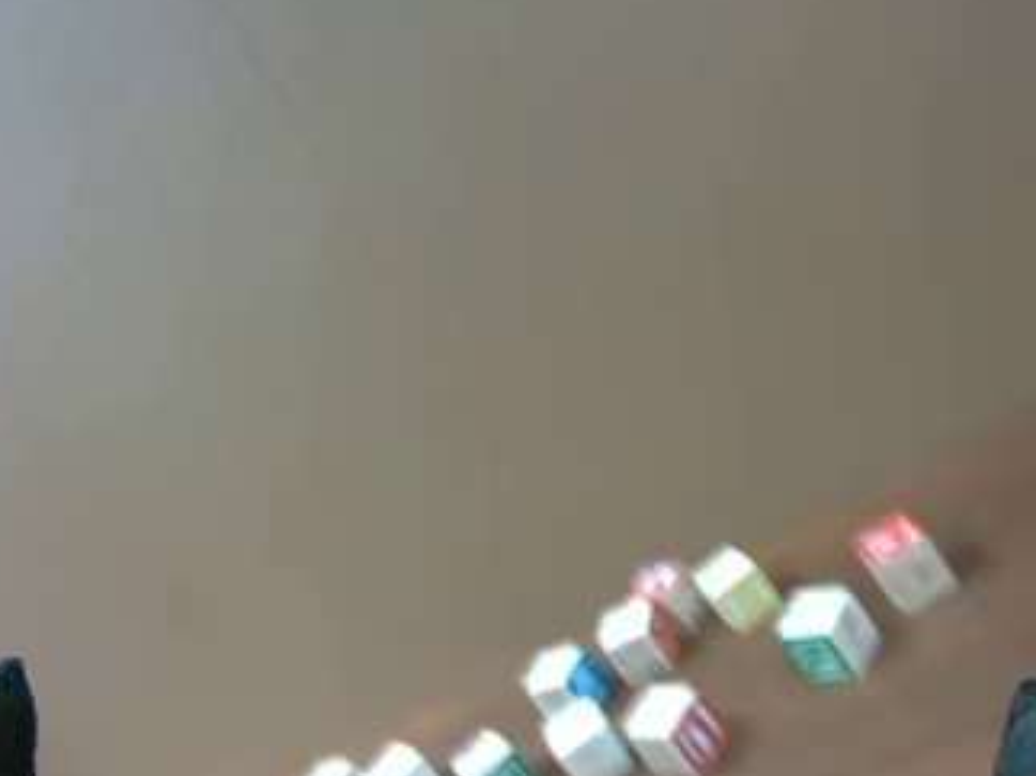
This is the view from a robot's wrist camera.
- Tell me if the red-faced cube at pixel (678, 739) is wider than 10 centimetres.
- No.
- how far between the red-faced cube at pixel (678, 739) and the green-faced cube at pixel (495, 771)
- 11.6 centimetres.
